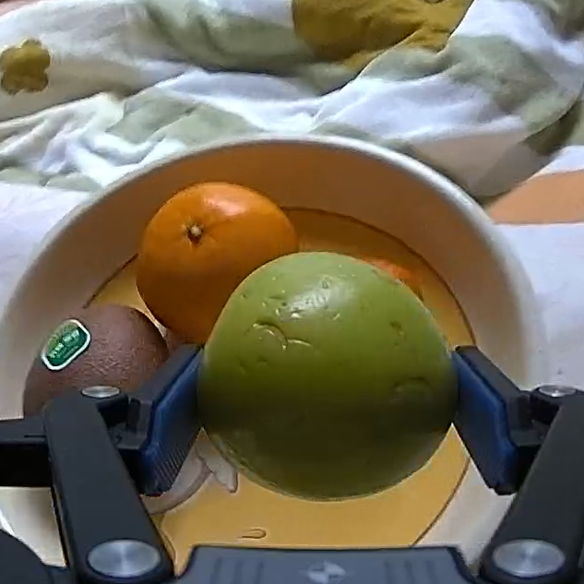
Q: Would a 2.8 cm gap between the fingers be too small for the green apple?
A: Yep.
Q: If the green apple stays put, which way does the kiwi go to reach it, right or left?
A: Right.
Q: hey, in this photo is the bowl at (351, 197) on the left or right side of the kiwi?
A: Right.
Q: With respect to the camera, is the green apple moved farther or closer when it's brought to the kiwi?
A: Farther.
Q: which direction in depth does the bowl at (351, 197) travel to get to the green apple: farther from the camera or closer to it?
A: Closer.
